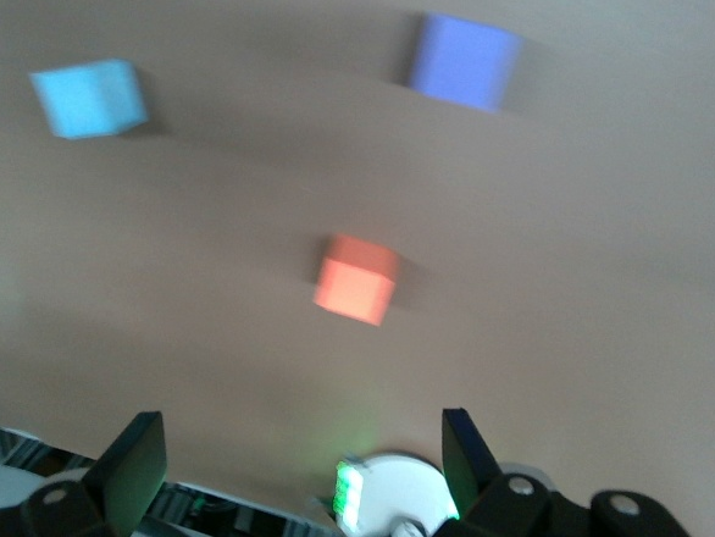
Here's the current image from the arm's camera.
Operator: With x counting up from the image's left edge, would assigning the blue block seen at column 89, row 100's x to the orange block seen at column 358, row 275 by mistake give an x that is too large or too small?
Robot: too small
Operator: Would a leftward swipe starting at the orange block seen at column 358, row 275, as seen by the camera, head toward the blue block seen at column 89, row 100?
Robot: yes
